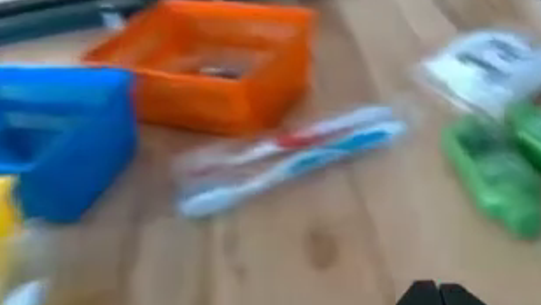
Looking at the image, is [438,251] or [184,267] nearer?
[438,251]

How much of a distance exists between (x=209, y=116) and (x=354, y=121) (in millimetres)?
104

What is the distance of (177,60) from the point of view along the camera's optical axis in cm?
52.0

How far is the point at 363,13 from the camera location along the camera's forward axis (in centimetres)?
55.3

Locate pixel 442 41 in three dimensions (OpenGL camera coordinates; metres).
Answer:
(0.146, 0.095, -0.478)

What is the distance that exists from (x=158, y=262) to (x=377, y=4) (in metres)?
0.345

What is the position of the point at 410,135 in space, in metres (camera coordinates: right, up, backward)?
(0.096, 0.012, -0.383)

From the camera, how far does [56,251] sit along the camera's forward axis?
0.371 meters

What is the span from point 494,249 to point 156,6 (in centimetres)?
35.0

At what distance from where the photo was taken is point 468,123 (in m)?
0.348

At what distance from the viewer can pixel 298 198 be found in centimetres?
35.8

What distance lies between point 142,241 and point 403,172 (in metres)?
0.165

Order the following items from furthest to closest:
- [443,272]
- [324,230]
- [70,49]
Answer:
1. [70,49]
2. [324,230]
3. [443,272]

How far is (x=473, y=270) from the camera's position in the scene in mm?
279

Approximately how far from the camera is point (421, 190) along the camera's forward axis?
13.27 inches

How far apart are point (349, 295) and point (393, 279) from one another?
24 mm

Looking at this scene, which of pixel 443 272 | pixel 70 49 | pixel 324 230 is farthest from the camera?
pixel 70 49

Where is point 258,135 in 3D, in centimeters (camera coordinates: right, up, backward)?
(-0.7, 1.1, -41.6)

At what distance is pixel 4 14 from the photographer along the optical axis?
67.9 centimetres

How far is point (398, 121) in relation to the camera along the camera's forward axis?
39.7 cm

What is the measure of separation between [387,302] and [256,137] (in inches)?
6.91

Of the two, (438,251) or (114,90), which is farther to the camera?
(114,90)

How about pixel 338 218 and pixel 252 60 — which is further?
pixel 252 60
